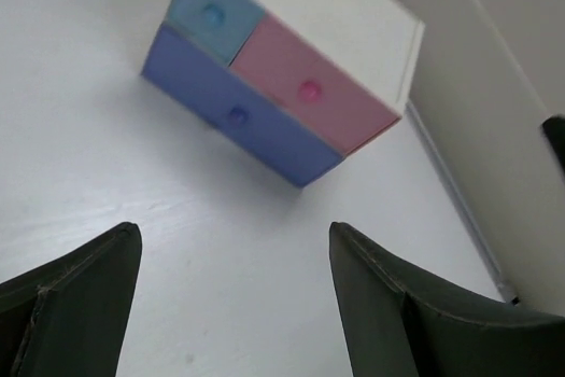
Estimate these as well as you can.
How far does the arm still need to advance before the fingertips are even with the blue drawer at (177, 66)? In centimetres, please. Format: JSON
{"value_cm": 27.9}

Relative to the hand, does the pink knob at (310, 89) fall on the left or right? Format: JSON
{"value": "right"}

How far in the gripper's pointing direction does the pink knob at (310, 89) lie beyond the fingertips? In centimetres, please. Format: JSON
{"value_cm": 24.1}

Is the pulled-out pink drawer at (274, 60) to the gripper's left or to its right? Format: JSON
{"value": "right"}

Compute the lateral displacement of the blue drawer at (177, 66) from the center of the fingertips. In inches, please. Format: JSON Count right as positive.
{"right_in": -2.7}

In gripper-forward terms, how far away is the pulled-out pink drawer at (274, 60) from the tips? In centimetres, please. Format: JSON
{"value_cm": 24.9}

